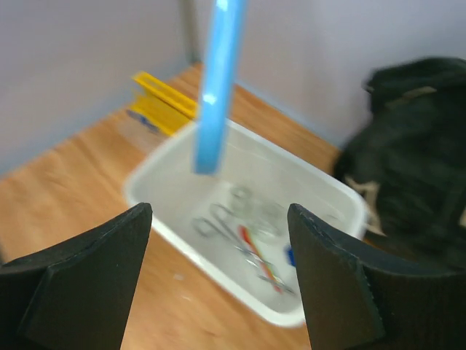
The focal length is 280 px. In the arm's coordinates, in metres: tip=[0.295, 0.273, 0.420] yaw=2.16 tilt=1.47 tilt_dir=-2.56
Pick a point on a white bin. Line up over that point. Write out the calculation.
White bin: pixel (180, 195)
Going straight down, the gripper lands at: (223, 319)
Gap right in the image ≈ -0.089 m
Gap up in the image ≈ 0.218 m
Image right, in the arm's axes = (cos(yaw), sin(yaw)) = (cos(2.16), sin(2.16)) = (-0.556, 0.831)
Image up, in the arm's axes = (-sin(yaw), cos(yaw)) = (-0.831, -0.556)
Move = gap right * image right + gap up * image up = -0.089 * (-0.556, 0.831) + 0.218 * (-0.831, -0.556) = (-0.132, -0.195) m
New position = tip + move = (0.295, 0.273) + (-0.132, -0.195) = (0.163, 0.078) m
Distance to move = sqrt((-0.132)^2 + (-0.195)^2) = 0.235 m
Lined up already (within 0.02 m)? 0.235 >= 0.02, so no
